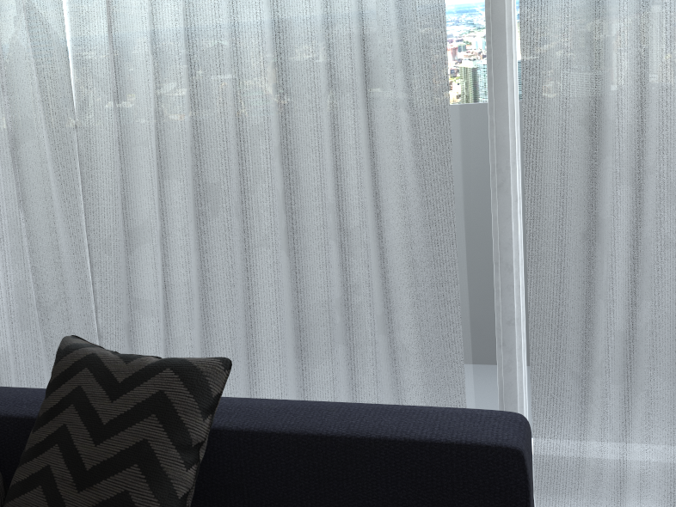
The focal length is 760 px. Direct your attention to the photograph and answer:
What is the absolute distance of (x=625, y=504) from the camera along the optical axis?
1978mm

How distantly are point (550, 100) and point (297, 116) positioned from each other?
663 mm

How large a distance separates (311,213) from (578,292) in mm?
733

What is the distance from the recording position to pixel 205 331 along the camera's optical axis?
2.23 meters

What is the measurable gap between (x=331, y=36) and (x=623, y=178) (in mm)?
823

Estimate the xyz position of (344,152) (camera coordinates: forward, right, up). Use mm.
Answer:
(2043, 17, 274)

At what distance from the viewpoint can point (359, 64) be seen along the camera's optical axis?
6.44 ft

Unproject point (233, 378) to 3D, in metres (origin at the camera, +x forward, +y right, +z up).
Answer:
(2.29, -0.31, -0.37)

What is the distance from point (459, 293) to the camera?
2038mm

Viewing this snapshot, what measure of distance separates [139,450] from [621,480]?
1.22m

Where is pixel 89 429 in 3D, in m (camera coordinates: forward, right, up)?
(1.49, -0.48, -0.34)

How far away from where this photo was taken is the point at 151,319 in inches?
91.3

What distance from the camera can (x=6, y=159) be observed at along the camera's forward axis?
2.35m

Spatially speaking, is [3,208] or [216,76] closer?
[216,76]

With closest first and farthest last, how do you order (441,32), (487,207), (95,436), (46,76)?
(95,436) → (441,32) → (487,207) → (46,76)

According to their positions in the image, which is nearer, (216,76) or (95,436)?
(95,436)

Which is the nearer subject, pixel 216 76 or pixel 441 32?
pixel 441 32

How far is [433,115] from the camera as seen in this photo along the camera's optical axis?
1.97 meters

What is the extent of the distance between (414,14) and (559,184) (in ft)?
1.87

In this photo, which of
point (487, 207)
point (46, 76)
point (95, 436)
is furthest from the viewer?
point (46, 76)

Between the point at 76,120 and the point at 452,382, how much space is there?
4.35 feet

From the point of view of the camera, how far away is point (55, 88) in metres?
2.24

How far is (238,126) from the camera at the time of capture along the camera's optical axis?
2096 millimetres
